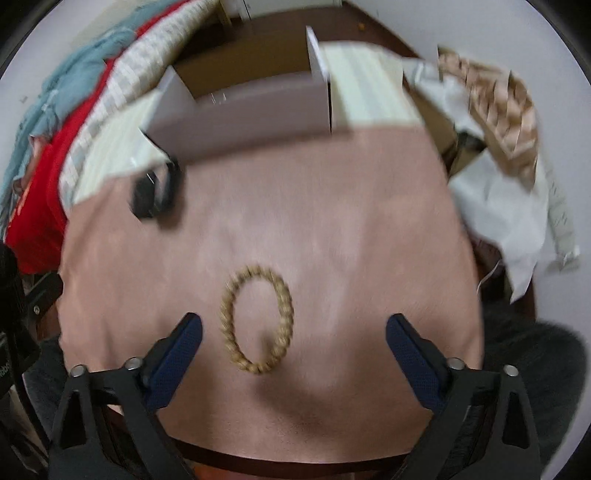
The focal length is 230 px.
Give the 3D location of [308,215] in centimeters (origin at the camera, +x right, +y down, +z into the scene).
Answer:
(1.2, -3.0, 18.7)

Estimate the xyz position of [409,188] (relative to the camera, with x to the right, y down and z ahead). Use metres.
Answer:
(0.103, -0.056, 0.179)

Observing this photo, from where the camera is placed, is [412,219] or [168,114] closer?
[412,219]

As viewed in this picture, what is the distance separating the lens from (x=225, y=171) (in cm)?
21.2

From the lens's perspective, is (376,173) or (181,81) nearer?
(376,173)

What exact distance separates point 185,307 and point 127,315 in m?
0.087

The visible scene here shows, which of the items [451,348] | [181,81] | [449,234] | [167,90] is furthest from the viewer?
[181,81]

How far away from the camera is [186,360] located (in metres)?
0.085

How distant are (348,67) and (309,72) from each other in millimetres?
58

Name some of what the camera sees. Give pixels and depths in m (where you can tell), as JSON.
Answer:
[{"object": "tan beaded bracelet", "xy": [257, 320]}, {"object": "patterned bag", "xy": [502, 107]}, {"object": "pink cloth", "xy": [332, 240], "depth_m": 0.179}, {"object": "watch", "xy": [155, 188], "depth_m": 0.174}]

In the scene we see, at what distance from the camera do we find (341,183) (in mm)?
189

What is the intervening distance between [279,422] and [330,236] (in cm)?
16.2

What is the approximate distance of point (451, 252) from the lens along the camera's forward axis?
0.525 ft

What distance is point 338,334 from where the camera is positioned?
0.528 ft

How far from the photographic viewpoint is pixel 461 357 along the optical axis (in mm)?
137

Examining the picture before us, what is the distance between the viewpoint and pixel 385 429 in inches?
5.26

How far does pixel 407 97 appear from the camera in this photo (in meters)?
0.204

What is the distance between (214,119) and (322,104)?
9.7cm
